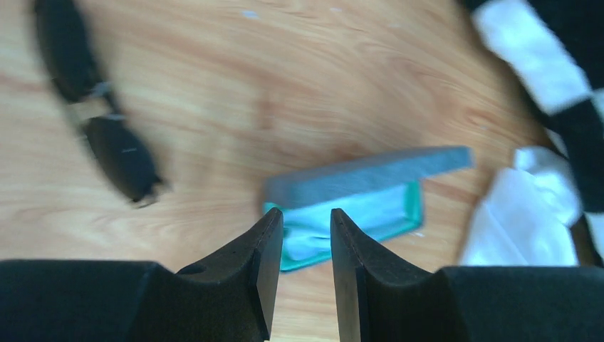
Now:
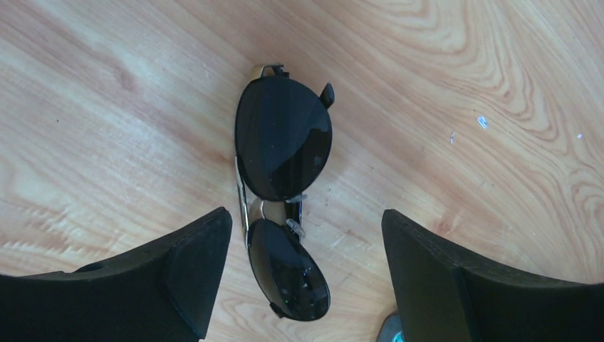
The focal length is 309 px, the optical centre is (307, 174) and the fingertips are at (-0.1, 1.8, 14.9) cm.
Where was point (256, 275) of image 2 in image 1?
[109, 174]
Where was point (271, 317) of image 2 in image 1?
[149, 227]
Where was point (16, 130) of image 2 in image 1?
out of view
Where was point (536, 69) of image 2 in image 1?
out of view
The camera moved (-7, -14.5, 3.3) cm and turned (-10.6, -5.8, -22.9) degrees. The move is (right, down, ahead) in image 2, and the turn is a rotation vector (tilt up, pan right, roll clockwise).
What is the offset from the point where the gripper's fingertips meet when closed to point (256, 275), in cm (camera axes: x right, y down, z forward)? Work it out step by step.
In image 1: (109, 174)
Lens distortion: small
Without the rotation = (109, 174) rotated by (10.6, 5.8, 22.9) degrees = (169, 49)
Parallax in y = 49 - 275 = -226 px
Pixels from centre = 49 - 174 = -125 px
Depth = (focal length * move down - pixels from centre * move ahead) / parallax = (309 * (-14.5) - (-125) * 3.3) / (-226) = (-4480.5 - (-412.5)) / (-226) = -4068 / (-226) = 18.0 cm
Right of the camera = (x - centre x) * depth / focal length = (256 - 307) * 18.0 / 309 = -3.0 cm
Down from the camera = (y - centre y) * depth / focal length = (275 - 174) * 18.0 / 309 = 5.9 cm
Offset = (right, down, depth) - fingertips = (-3.0, 5.9, 18.0) - (-0.1, 1.8, 14.9) = (-2.9, 4.1, 3.1) cm
Between the fingers? no
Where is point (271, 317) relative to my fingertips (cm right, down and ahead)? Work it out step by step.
In image 1: (149, 227)
Lens distortion: small
Without the rotation = (149, 227) rotated by (10.6, 5.8, 22.9) degrees = (189, 113)
Parallax in y = 113 - 317 = -204 px
Pixels from centre = 113 - 174 = -61 px
Depth = (focal length * move down - pixels from centre * move ahead) / parallax = (309 * (-14.5) - (-61) * 3.3) / (-204) = (-4480.5 - (-201.3)) / (-204) = -4279.2 / (-204) = 21.0 cm
Right of the camera = (x - centre x) * depth / focal length = (271 - 307) * 21.0 / 309 = -2.4 cm
Down from the camera = (y - centre y) * depth / focal length = (317 - 174) * 21.0 / 309 = 9.7 cm
Offset = (right, down, depth) - fingertips = (-2.4, 9.7, 21.0) - (-0.1, 1.8, 14.9) = (-2.3, 7.9, 6.1) cm
Between the fingers? no
